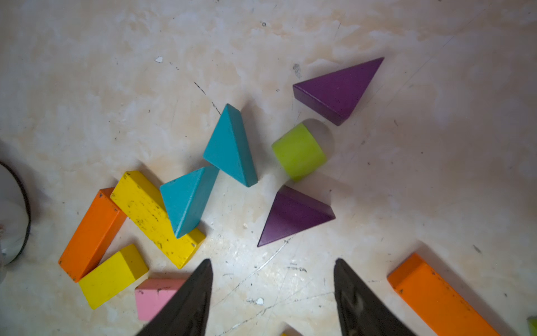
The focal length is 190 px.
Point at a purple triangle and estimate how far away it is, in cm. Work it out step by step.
Position in the image: (331, 93)
Opposite edges: (337, 71), (350, 114)
Span in pixels = √((350 - 337)² + (114 - 71)²) = 45 px
Real span ≈ 2.7 cm
Distance from the camera = focal length · real span / span in pixels = 190 · 2.7 / 45 = 11.4 cm
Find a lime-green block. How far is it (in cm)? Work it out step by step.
Position in the image: (297, 149)
Opposite edges: (286, 133), (311, 172)
Span in pixels = √((311 - 286)² + (172 - 133)²) = 46 px
Real span ≈ 3.3 cm
Distance from the camera = focal length · real span / span in pixels = 190 · 3.3 / 46 = 13.6 cm
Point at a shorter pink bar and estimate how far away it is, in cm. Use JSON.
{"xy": [155, 291], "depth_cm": 16.4}
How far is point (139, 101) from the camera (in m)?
0.177
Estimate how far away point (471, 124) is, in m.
0.134
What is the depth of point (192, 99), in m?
0.168
